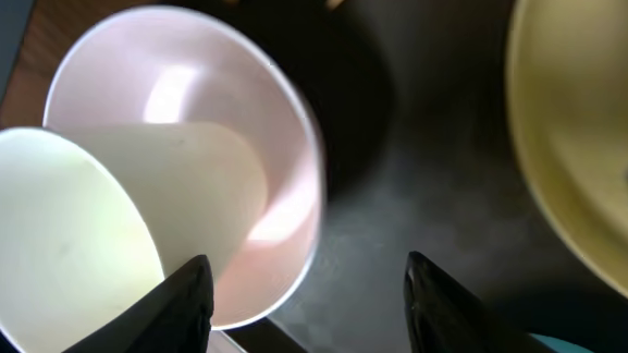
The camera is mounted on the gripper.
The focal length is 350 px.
Query: Given that the white bowl at <208, 104> won't move, must the plate at <577, 104> go left or right to reach it?
Result: Left
Query: up or down in the image to move the gripper toward the white bowl at <208, 104>?
Result: Up
Query: Considering only down and up in the image, which one brings the gripper closer to the plate at <577, 104>?
Result: Up
